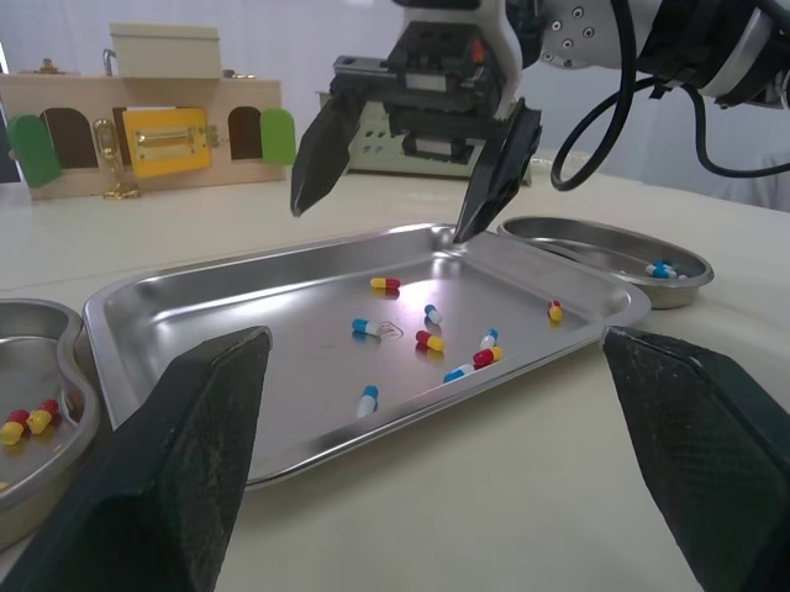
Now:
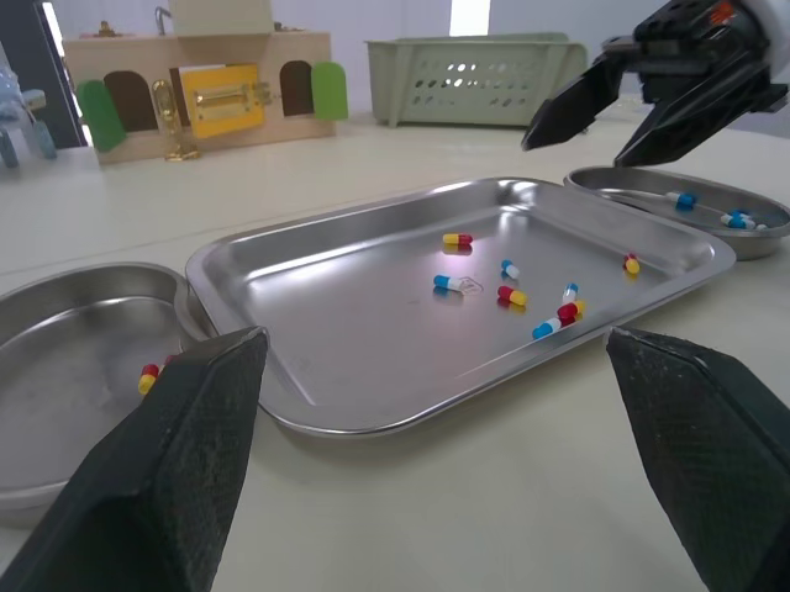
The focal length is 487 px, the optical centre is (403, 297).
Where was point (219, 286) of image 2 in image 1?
[118, 327]
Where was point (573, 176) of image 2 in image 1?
[506, 225]
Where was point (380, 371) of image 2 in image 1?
[278, 419]
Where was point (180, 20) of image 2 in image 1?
[124, 61]
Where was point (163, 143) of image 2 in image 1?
[102, 181]
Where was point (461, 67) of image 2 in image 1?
hidden
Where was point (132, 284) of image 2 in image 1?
[25, 322]
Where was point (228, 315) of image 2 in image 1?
[119, 359]
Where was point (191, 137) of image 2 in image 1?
[132, 176]
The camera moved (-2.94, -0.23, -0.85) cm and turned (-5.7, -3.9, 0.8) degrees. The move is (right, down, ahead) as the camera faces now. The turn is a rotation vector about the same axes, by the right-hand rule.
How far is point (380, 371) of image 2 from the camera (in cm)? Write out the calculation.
In image 1: (278, 419)
Lens distortion: small
Corrected for the turn = (278, 419) rotated by (5.7, 3.9, -0.8) degrees = (316, 369)
Shift in x = 316 − 380 = -64 px
Pixels from centre = 316 − 403 = -87 px
Depth = (focal length × move right − pixels from centre × move ahead) ÷ shift = (487 × (-2.94) − (-87) × (-0.85)) ÷ (-64) = (-1431.78 − 73.95) ÷ (-64) = -1505.73 ÷ (-64) = 23.5 cm
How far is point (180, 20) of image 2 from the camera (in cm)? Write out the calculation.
In image 1: (124, 61)
Lens distortion: too large to triangulate
Depth ≈ 53.2 cm
